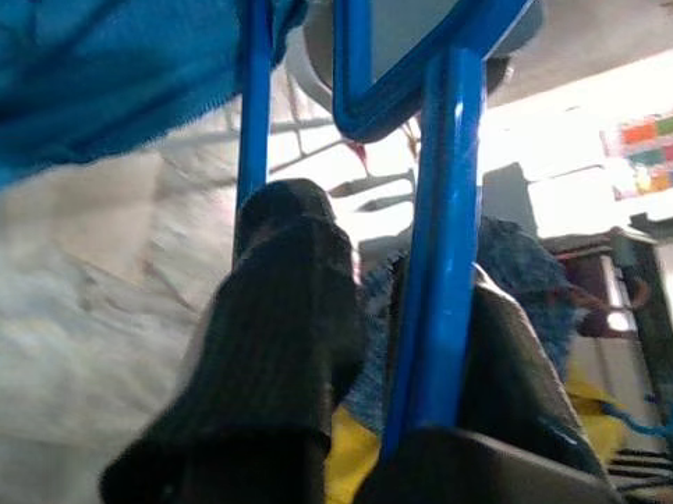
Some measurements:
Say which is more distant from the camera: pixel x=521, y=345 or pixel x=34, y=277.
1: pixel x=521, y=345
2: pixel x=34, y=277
2
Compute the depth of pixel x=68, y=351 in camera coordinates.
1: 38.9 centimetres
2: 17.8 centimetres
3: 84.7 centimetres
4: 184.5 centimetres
3
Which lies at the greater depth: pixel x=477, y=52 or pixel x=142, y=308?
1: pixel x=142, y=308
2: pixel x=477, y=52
1
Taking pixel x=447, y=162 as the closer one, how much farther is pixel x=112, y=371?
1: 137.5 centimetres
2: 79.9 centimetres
2
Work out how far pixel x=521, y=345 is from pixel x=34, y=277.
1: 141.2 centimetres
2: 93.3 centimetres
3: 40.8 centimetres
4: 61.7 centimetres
2
